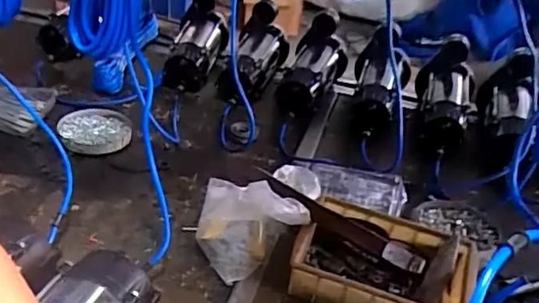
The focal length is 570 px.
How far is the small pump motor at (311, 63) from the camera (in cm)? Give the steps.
Edge pixels: (338, 17), (281, 111)
Real size ~ 24.1 cm
Size in pixels = sqrt((338 - 281)**2 + (111 - 17)**2) = 110 px
Depth = focal length * real size / size in pixels = 570 * 24.1 / 110 = 124.9 cm
